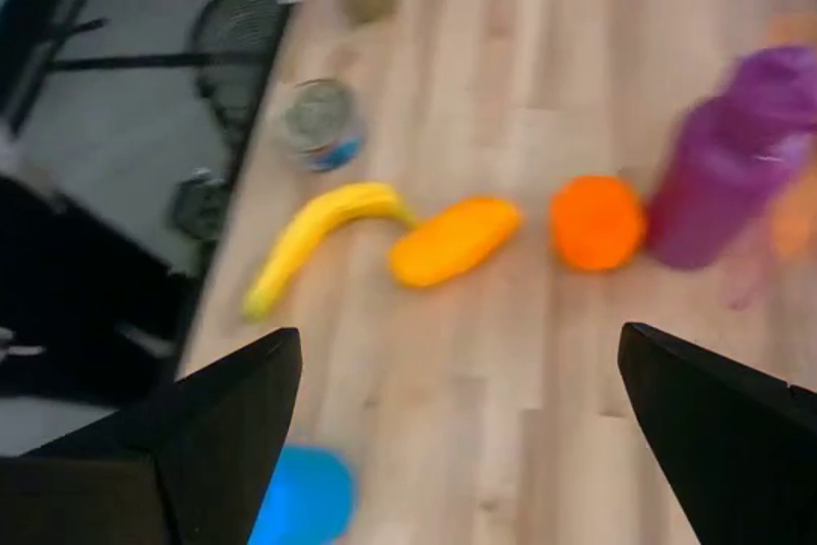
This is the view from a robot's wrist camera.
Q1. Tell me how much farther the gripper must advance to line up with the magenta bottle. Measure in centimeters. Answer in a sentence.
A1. I'd say 17.5 cm.

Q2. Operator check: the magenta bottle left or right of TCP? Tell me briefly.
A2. Right.

